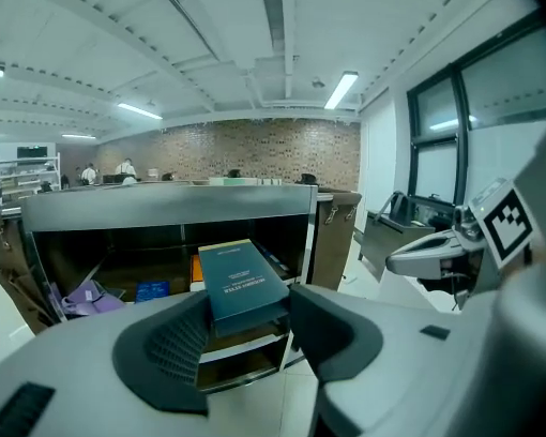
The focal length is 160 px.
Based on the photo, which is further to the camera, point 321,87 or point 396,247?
point 321,87

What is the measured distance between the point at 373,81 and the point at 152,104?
426.0 centimetres

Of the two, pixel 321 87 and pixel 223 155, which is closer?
pixel 321 87

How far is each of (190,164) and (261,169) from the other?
1829 mm

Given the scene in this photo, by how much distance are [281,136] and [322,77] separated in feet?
5.06

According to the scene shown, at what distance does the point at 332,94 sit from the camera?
2.22 meters

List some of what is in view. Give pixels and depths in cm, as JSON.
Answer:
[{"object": "dark teal book", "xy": [243, 280], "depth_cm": 9.7}, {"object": "shelf", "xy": [170, 209], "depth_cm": 27.1}]

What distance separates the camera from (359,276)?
1.90 meters

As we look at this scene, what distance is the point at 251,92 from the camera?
2464 millimetres

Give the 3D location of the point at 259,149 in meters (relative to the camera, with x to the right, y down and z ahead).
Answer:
(-0.283, -1.612, 3.567)

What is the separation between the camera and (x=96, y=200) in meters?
0.19

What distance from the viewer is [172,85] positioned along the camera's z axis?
6.848 feet

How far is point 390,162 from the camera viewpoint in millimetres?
2450

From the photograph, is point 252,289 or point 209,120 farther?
point 209,120

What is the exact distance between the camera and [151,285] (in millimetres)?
373

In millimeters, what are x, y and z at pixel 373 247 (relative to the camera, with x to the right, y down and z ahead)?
(1338, 393, 2025)

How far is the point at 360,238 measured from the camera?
3.12m

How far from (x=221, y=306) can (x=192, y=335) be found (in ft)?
0.07
